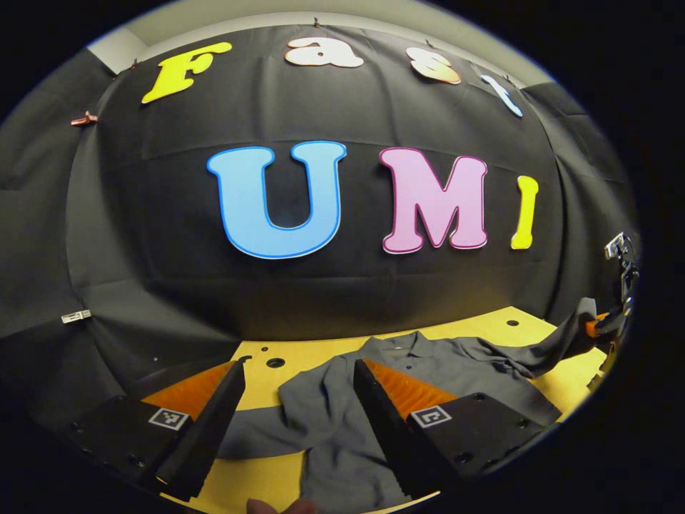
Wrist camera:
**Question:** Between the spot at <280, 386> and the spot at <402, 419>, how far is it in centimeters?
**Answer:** Around 47.0 centimeters, point to point.

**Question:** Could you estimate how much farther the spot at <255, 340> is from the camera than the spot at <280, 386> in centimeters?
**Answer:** The gap is 24.3 centimeters.

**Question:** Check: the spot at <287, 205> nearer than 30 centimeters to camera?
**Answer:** no

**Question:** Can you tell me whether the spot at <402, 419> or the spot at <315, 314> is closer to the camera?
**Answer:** The nearer one is the spot at <402, 419>.

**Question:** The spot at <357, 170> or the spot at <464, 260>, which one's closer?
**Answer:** The spot at <357, 170> is nearer the lens.

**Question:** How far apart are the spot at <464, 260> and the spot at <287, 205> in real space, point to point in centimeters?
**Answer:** About 53.6 centimeters apart.

